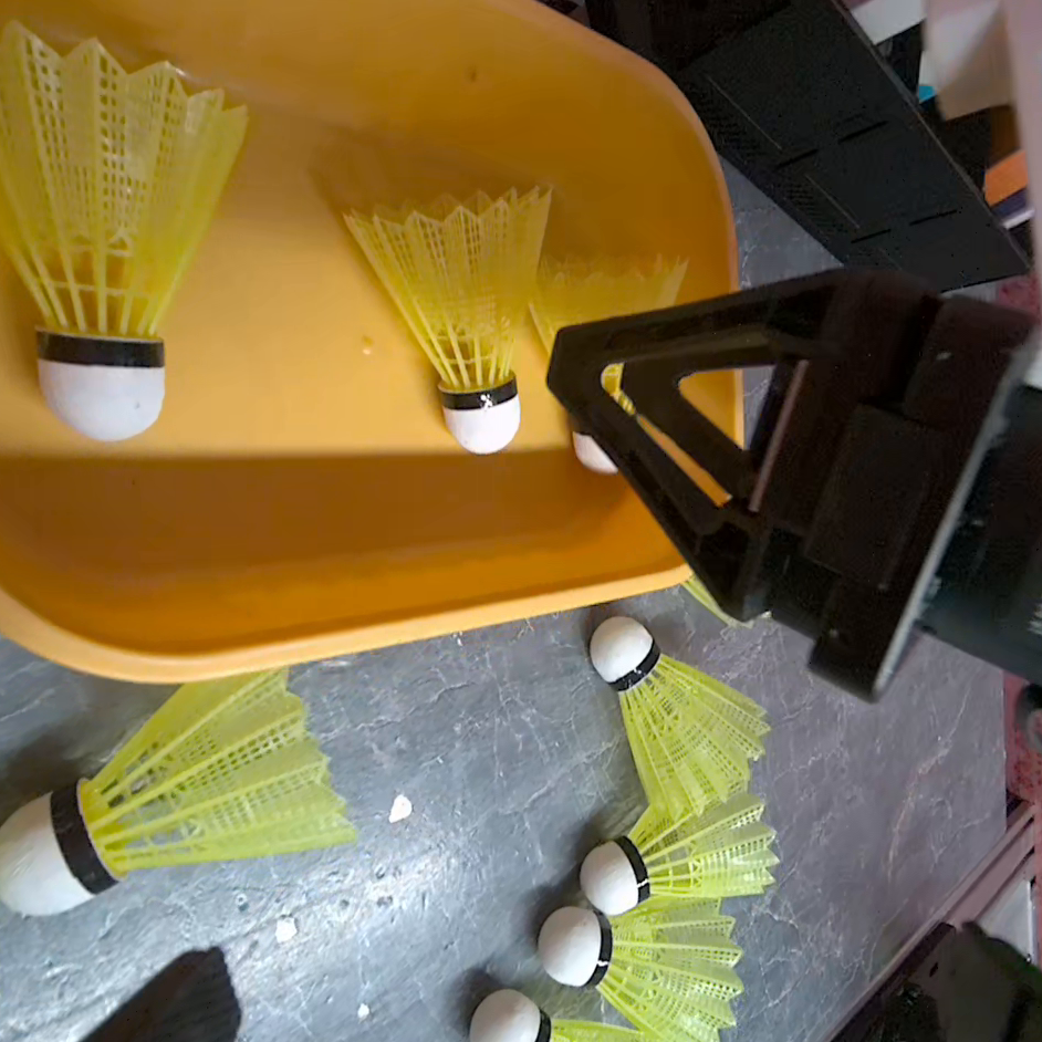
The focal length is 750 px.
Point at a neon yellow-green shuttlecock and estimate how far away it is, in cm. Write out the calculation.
Pixel: (214, 788)
Edges: (2, 827), (321, 751)
Apparent size = √((321 - 2)² + (827 - 751)²) = 328 px
Actual size ≈ 7.5 cm
Distance from the camera = focal length × actual size / apparent size = 750 × 7.5 / 328 = 17.1 cm
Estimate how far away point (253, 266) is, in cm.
22.2
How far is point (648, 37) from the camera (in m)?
0.278
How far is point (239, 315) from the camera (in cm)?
22.0
